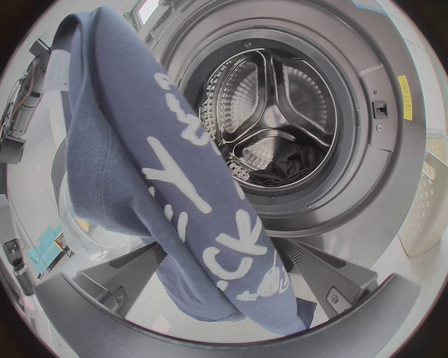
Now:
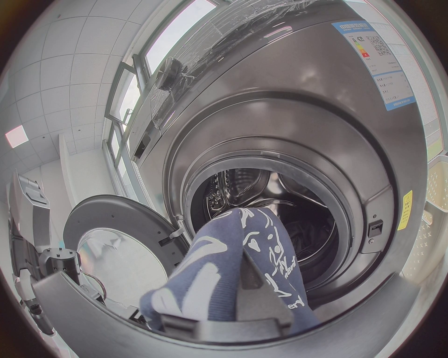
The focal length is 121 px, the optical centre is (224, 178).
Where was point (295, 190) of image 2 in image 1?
[295, 119]
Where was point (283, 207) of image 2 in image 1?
[281, 142]
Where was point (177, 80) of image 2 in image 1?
out of view
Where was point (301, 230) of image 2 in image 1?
[299, 151]
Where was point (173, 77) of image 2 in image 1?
out of view
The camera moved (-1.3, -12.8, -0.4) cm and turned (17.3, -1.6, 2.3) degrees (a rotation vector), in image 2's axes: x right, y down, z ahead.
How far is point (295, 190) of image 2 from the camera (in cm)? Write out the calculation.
In image 1: (295, 119)
Lens distortion: too large to triangulate
Depth by eye ≈ 38.6 cm
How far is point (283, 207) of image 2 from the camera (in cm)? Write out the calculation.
In image 1: (281, 142)
Lens distortion: too large to triangulate
Depth by eye ≈ 42.2 cm
